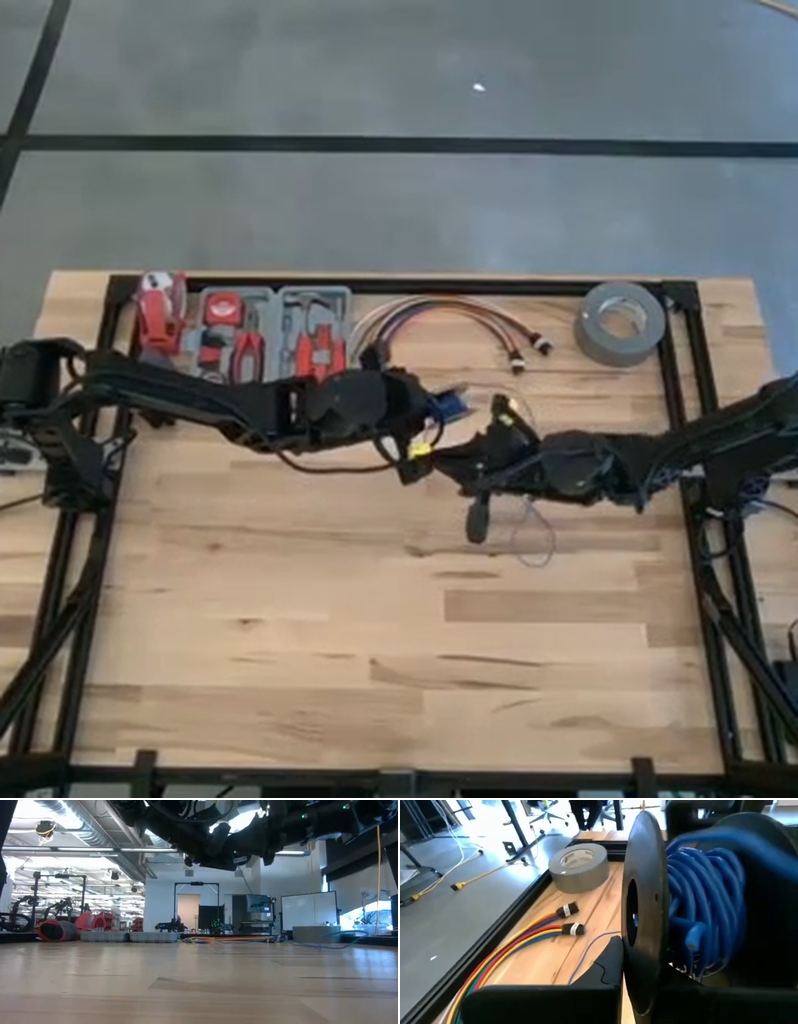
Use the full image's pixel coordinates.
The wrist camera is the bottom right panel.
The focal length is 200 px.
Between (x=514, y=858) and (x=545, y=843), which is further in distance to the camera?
(x=545, y=843)

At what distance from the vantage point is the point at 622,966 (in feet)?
0.239

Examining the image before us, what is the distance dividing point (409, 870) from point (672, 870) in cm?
357.7

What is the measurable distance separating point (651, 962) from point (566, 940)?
0.978ft

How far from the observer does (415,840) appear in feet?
11.400

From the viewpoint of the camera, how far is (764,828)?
3.18 inches

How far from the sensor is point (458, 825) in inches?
147.83

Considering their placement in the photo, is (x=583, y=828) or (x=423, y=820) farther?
(x=423, y=820)

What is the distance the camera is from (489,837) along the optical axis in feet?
11.293

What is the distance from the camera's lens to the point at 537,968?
0.318m

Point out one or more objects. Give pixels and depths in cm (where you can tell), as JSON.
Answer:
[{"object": "wire", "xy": [587, 949]}, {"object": "black spool", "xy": [644, 906], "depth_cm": 7.4}]

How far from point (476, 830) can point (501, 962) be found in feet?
13.730

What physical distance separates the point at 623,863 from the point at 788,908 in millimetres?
443

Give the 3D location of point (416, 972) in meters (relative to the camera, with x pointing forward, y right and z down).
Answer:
(1.444, -1.336, 0.425)

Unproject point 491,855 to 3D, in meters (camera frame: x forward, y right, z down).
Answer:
(2.882, -1.583, -0.851)

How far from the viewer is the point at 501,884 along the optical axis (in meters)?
2.188

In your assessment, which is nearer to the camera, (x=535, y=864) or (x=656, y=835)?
(x=656, y=835)

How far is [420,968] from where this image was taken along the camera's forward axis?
146.9 centimetres
